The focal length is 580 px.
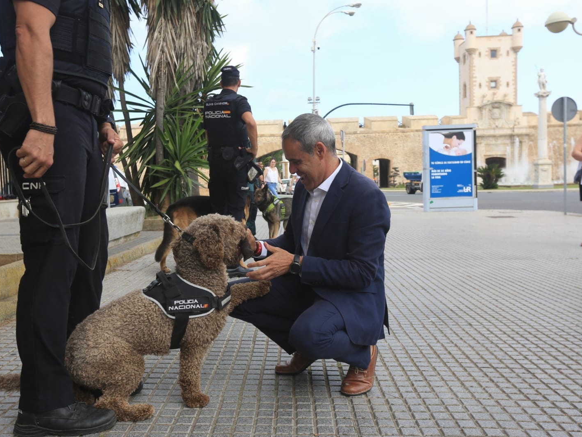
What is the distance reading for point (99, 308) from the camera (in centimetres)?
317

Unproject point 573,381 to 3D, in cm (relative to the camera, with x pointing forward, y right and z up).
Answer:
(346, 168, -97)

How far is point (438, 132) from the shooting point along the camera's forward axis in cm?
1839

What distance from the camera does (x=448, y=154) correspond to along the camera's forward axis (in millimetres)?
18284

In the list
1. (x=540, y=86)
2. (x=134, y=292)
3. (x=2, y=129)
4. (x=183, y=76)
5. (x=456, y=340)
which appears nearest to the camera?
(x=2, y=129)

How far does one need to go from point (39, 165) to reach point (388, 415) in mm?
2087

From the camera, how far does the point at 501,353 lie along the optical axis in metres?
3.98

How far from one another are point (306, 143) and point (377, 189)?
1.64 feet

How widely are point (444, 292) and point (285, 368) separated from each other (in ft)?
9.77

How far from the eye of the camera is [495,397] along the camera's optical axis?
10.5 ft

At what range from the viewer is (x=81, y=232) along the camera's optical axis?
117 inches

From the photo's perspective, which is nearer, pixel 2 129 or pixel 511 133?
pixel 2 129

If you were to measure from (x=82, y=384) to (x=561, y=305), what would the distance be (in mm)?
4402

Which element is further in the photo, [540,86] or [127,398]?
[540,86]

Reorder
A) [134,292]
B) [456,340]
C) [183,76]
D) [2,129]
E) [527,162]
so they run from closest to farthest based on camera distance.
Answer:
[2,129], [134,292], [456,340], [183,76], [527,162]

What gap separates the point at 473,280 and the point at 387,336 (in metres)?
2.67

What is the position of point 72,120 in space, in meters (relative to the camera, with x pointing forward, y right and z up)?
(2.69, -1.03, 0.46)

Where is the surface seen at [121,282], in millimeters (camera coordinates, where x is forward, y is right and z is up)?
(6401, -1894, -716)

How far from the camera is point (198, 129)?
11480 mm

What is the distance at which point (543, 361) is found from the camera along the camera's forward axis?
150 inches

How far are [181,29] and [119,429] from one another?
34.9 feet

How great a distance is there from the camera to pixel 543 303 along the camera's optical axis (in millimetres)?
5515

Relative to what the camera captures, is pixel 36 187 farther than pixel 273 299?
No
